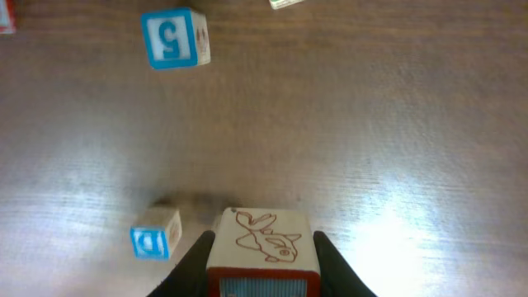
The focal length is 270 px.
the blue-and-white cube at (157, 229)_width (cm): 4.1
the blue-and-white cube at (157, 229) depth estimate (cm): 20.6
